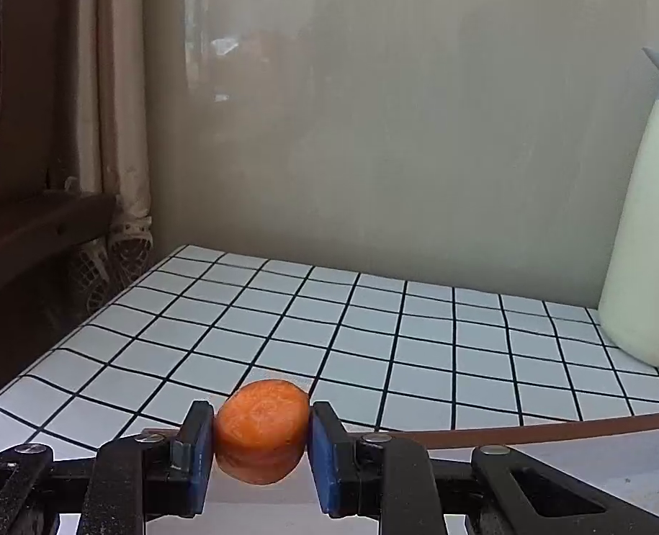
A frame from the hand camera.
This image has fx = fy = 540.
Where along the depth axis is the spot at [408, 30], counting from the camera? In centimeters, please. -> around 48.5 cm
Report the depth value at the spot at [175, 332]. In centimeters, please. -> around 40.3 cm
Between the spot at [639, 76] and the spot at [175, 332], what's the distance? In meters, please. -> around 0.494 m
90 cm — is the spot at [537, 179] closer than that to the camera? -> yes
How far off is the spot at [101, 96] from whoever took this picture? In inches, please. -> around 20.4 in
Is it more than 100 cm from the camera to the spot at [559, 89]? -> no
